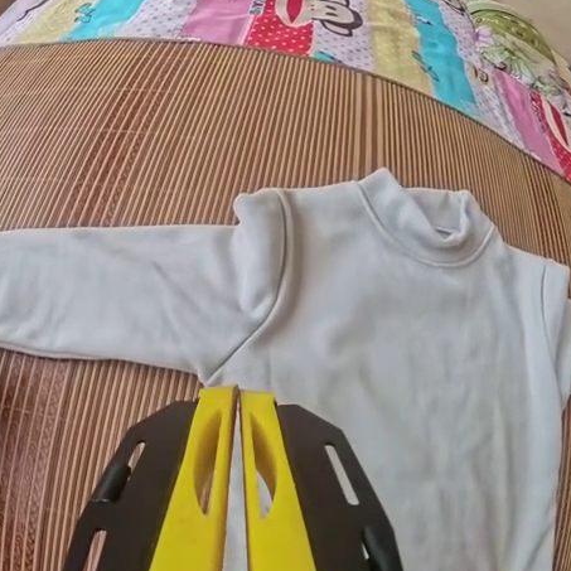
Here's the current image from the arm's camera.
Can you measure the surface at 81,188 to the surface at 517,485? roughly 63.2 cm
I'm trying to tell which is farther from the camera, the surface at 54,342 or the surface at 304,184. I'd go with the surface at 304,184.
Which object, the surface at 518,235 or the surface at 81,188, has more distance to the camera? Farther: the surface at 518,235
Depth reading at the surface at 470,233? Maybe 42.5 cm.
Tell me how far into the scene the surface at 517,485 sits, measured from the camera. 33.9 cm.
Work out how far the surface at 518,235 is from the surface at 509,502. Best guess: 38.4 cm.
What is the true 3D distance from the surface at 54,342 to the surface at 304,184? Around 32.1 cm.
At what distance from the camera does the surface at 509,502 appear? 32.8 cm.
